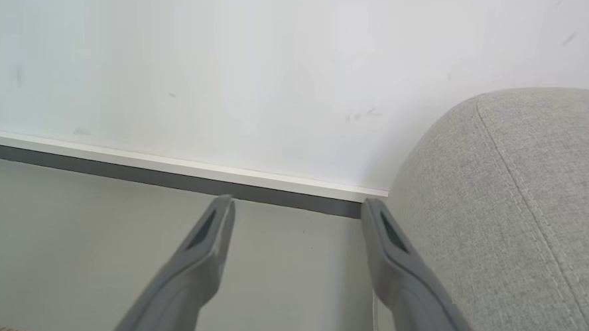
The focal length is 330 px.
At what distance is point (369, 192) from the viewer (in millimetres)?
542

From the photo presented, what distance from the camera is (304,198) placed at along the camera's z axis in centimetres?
58.2

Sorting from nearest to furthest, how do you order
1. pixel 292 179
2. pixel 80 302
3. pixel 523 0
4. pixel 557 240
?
pixel 557 240 < pixel 523 0 < pixel 80 302 < pixel 292 179

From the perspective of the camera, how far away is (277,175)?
0.567 meters

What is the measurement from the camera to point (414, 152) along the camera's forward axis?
0.329 meters

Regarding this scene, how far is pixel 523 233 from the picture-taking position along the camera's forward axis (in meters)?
0.165

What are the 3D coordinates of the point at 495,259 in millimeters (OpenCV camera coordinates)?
(108, 50, 167)

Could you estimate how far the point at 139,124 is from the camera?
0.556 meters

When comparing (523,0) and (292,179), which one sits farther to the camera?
(292,179)

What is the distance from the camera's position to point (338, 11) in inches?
15.67

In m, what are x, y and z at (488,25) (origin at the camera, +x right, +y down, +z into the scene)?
(0.226, -0.164, 0.375)

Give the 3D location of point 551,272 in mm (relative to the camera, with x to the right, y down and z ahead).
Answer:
(120, 50, 142)

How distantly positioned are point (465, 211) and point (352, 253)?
34.9 cm

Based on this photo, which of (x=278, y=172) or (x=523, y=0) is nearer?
(x=523, y=0)

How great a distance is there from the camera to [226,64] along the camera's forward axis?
0.464 metres

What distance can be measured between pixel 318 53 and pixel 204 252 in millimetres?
392

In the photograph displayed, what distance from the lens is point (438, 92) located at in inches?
17.03

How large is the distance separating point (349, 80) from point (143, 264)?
410mm

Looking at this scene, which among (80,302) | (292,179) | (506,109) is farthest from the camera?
(292,179)

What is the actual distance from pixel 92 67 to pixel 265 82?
27.3 centimetres

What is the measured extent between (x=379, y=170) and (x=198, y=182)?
12.93 inches

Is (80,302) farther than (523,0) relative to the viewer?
Yes

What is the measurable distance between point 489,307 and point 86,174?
702mm
